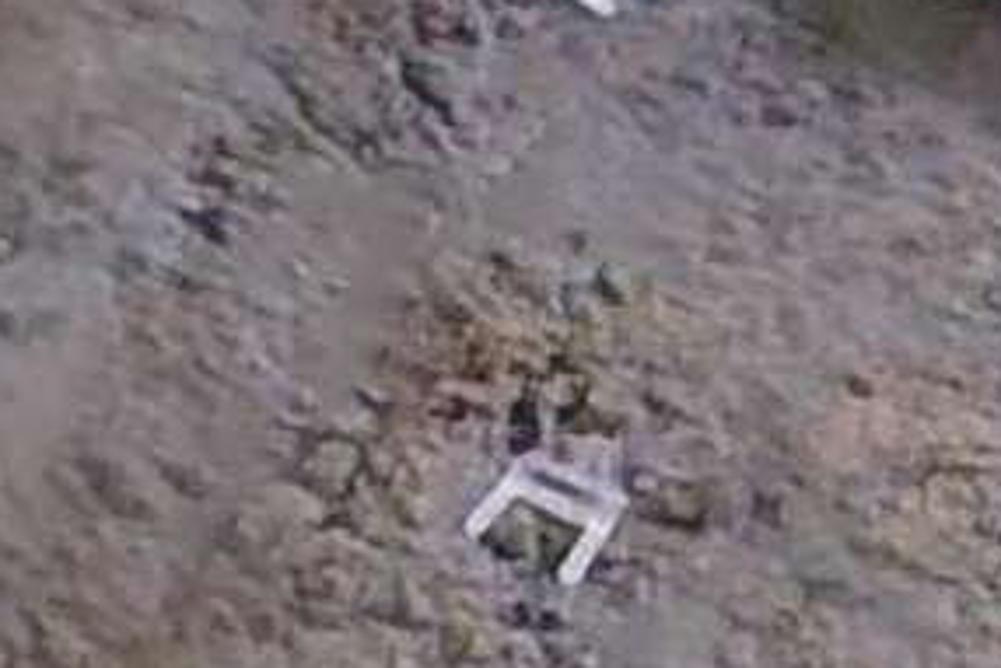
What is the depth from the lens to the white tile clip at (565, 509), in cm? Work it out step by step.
Edges: (489, 488), (605, 546)
Actual span across the line of sight: about 3.2 cm
Span in the image = sqrt((605 - 489)^2 + (546 - 488)^2) = 130 px
Focal length: about 2260 px
Distance from the camera = focal length * actual span / span in the image = 2260 * 3.2 / 130 = 55.6 cm
